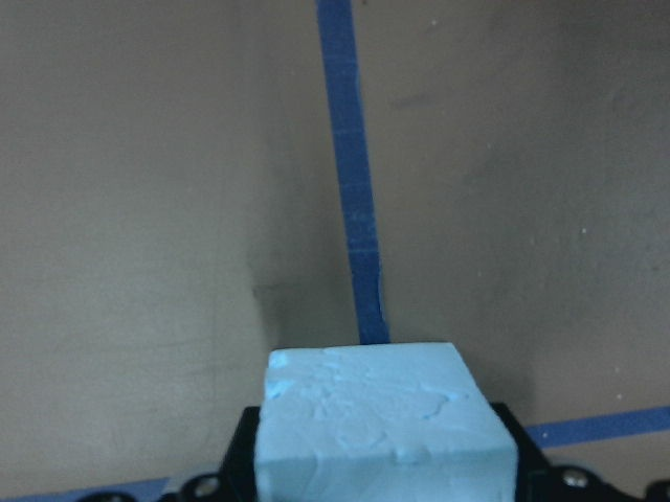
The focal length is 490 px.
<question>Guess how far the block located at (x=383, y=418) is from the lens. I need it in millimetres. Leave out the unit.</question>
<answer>118</answer>
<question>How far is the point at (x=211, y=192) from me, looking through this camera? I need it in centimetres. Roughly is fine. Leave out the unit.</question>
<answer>15</answer>
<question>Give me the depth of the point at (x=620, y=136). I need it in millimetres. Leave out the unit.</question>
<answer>151</answer>
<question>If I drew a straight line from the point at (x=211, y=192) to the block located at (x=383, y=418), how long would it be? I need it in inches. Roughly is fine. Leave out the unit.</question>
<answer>3</answer>
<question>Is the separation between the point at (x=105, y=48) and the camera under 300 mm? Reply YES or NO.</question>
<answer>YES</answer>
